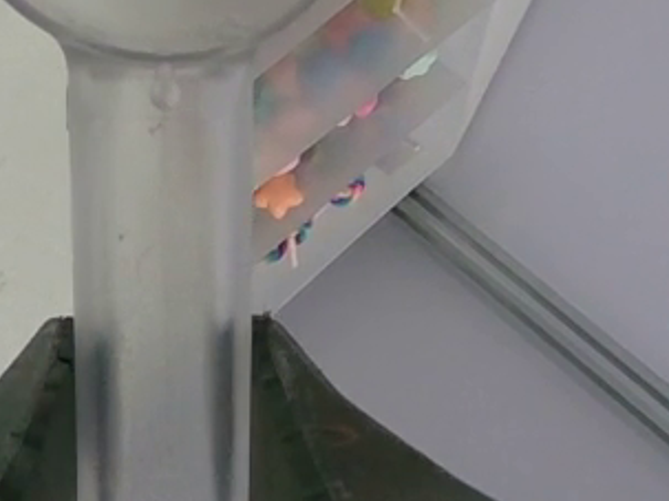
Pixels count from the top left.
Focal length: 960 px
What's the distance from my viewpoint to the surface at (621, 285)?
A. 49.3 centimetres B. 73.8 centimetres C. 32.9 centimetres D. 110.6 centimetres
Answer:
B
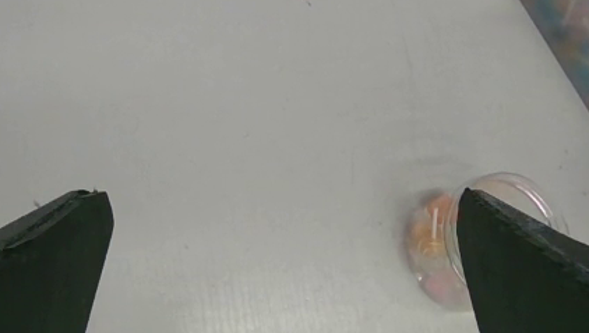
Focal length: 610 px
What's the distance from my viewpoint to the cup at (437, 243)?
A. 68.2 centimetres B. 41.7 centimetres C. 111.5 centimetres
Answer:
B
